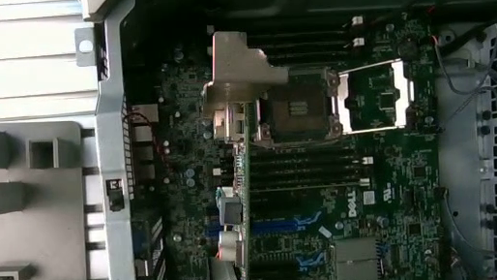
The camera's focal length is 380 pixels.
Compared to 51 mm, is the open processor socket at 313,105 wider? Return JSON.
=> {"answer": true}
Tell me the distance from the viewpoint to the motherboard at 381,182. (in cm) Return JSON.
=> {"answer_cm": 38.6}
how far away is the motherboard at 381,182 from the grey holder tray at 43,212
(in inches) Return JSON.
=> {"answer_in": 13.7}
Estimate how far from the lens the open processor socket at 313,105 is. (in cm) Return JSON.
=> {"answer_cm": 37.9}
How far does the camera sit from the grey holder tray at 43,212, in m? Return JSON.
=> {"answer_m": 0.396}
